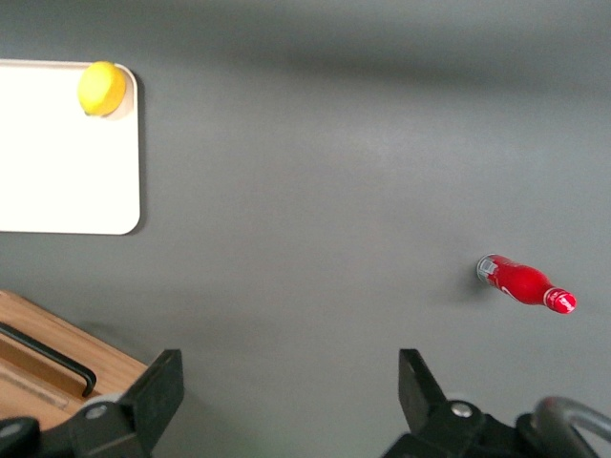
Determine whether the spot at pixel <571, 302> or the spot at pixel <86, 14> is closer to the camera.
The spot at pixel <571, 302>.
Determine whether the spot at pixel <434, 441> or the spot at pixel <534, 26> is closer to the camera.
The spot at pixel <434, 441>.
Give me the range from the camera to the spot at pixel <143, 236>.
59.7 centimeters.
What distance separates the spot at pixel <400, 144> from the camera?
58.9 centimeters.
how far between the spot at pixel <571, 302> and the spot at pixel <434, 441>
44.6 centimeters.
Estimate the camera's range to the spot at pixel <243, 390>.
62.8 centimeters.
